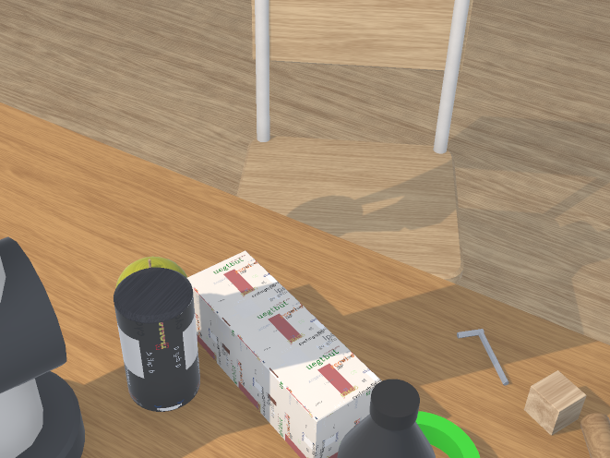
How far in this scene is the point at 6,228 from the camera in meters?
0.962

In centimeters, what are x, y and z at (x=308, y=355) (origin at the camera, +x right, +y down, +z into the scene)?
(0.3, 10.8, 73.3)

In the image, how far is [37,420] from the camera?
702 mm

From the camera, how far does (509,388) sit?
0.803 meters

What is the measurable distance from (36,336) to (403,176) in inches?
48.33

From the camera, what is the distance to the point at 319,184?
174.2cm

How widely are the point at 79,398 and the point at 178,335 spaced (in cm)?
13.6

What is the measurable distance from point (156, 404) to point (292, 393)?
0.448ft

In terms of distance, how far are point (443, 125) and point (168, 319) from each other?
1197 millimetres

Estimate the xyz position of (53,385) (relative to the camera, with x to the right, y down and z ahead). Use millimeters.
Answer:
(-219, 136, 748)

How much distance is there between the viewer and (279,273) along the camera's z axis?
916 millimetres

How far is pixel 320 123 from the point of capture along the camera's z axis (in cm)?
275.8

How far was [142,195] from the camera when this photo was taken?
1.015 m

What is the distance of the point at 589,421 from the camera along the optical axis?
748 millimetres

